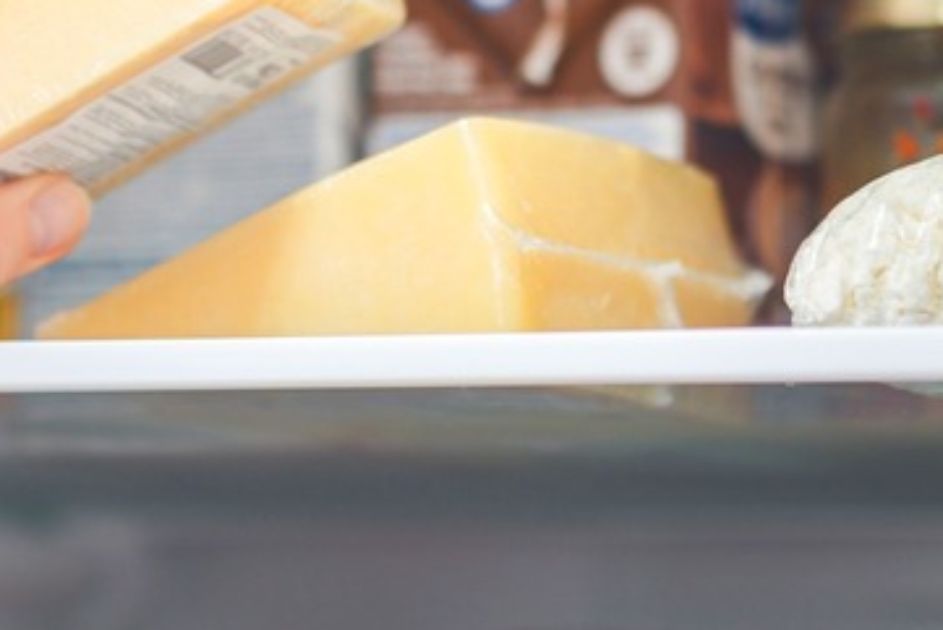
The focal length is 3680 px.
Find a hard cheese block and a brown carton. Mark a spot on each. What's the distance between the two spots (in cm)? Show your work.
Hard cheese block: at (458, 249), depth ≈ 71.3 cm
Brown carton: at (625, 43), depth ≈ 83.2 cm
Offset in the image plane ≈ 6.4 cm
Depth offset = 83.2 − 71.3 = 11.9 cm
Straight-line distance = √(offset in the image plane² + depth offset²) = √(6.4² + 11.9²) = 13.5 cm
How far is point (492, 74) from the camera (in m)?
0.844
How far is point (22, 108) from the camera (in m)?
0.702
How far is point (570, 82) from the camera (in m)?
0.837
